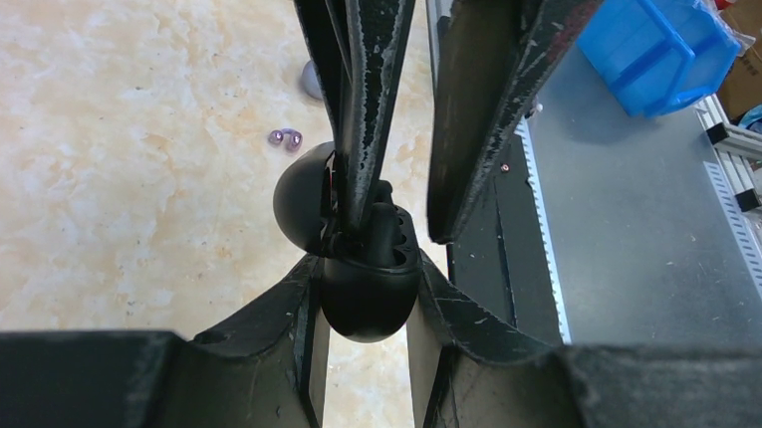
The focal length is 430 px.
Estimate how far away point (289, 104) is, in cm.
43.4
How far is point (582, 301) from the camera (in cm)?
45.5
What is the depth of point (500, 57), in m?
0.09
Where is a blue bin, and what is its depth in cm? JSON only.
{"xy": [656, 46], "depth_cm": 57.7}
